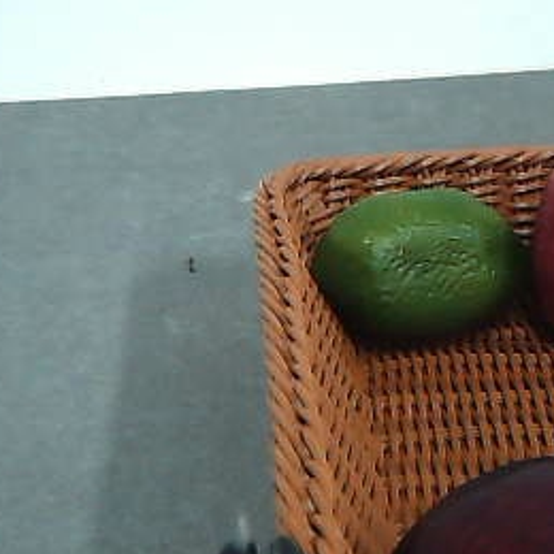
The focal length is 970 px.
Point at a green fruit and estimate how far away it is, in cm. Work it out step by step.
Pixel: (418, 263)
Opposite edges: (412, 190), (425, 336)
Size in the image = √((425 - 412)² + (336 - 190)²) = 147 px
Actual size ≈ 5.6 cm
Distance from the camera = focal length × actual size / size in the image = 970 × 5.6 / 147 = 37.0 cm
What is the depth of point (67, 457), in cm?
35.2
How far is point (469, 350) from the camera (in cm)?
37.6
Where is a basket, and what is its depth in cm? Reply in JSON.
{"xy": [380, 429], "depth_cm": 33.8}
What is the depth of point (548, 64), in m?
0.735
